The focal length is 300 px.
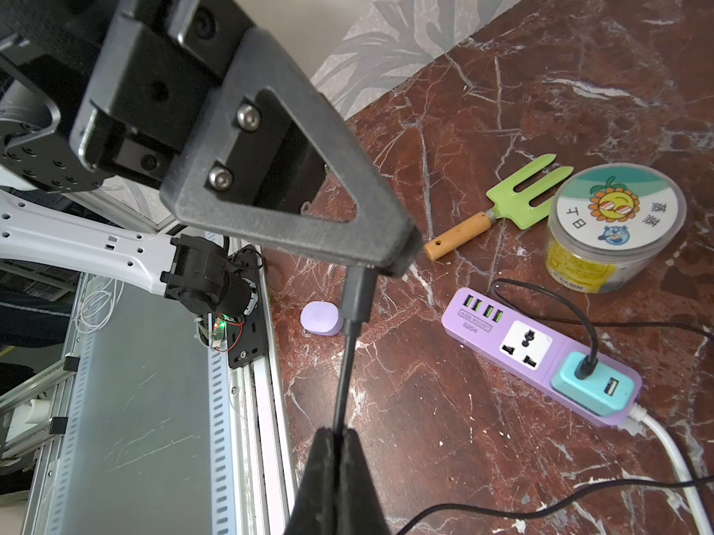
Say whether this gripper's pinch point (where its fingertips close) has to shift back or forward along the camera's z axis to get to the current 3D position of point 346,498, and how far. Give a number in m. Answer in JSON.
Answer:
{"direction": "back", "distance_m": 0.028}

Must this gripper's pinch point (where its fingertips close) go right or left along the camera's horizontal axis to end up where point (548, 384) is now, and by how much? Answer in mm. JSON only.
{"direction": "right", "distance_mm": 177}

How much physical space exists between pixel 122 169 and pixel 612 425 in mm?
361

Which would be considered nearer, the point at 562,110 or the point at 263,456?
the point at 263,456

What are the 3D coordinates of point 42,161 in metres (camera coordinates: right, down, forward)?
(-0.180, -0.057, 0.158)

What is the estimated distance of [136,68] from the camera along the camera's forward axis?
85 mm

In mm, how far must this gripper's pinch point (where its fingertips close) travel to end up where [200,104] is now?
116

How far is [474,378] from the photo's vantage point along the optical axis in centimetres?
33.4

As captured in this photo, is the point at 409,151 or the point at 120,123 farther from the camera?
the point at 409,151

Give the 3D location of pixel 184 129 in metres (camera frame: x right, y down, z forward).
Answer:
(-0.062, -0.046, 0.103)

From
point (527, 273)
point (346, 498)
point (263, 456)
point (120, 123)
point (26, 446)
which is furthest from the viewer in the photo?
point (26, 446)

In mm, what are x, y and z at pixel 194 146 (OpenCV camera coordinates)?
(-57, -39, 102)

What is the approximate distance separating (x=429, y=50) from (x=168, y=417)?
775 millimetres

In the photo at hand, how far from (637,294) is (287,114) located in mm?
366

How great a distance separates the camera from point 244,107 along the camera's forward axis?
96mm

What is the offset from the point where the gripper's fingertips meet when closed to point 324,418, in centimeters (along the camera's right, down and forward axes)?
(-3.5, 12.6, 28.1)

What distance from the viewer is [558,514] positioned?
27.2 centimetres

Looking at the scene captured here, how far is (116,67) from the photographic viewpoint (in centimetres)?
8.4

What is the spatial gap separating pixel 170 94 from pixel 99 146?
0.091 ft

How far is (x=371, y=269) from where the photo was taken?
0.305 ft

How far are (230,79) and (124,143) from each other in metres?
0.04

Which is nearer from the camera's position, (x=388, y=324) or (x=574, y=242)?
(x=574, y=242)

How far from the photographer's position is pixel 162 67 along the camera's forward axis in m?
0.09

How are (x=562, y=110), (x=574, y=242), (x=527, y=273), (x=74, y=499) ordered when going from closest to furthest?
(x=574, y=242) → (x=527, y=273) → (x=562, y=110) → (x=74, y=499)

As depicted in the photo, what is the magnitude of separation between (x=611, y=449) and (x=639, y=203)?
195mm

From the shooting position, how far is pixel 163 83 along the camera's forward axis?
0.09 m

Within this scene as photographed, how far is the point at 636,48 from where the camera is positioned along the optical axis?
16.12 inches
